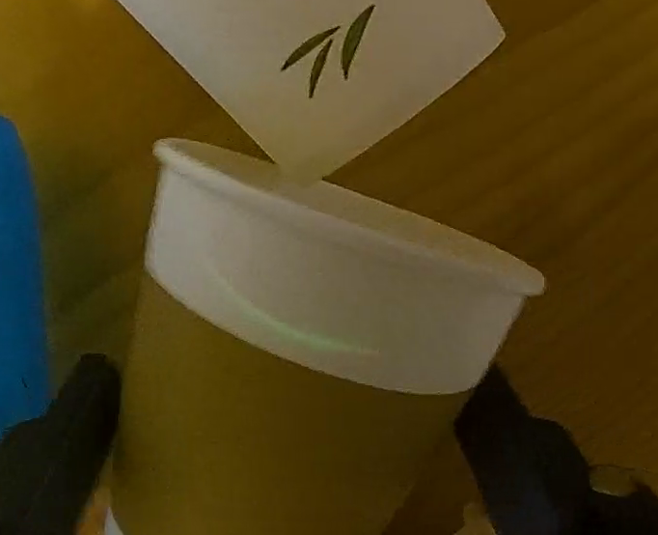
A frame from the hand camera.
Q: Estimate the depth separation of the point at (574,256) relative to the point at (299,98). (in cm) Just the number.
A: 5.8
Q: Is it the brown-sleeved white paper cup at pixel (308,375) or the point at (22,65) that's farther from the camera?
A: point at (22,65)
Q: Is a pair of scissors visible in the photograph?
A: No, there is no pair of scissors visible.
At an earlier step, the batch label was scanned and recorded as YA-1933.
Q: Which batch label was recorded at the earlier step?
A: YA-1933
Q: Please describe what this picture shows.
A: A white and brown paper cup is seen between two dark gripper fingers against a wood-grained surface, with a pale item bearing green leaf shapes at its rim and a blue object at the left edge.
Q: What's the as-the-crow-flies distance from the brown-sleeved white paper cup at pixel (308,375) to the point at (22,65), in cm? Just the number.
A: 11.6
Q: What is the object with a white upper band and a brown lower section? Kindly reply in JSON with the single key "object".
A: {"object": "paper cup"}
Q: am i right that the point at (134,347) is further from camera than the point at (424,121)
Write 1 for yes and 0 for no.
A: 0
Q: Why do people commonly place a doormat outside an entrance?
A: A doormat allows people to wipe dirt and moisture from their shoes before entering.
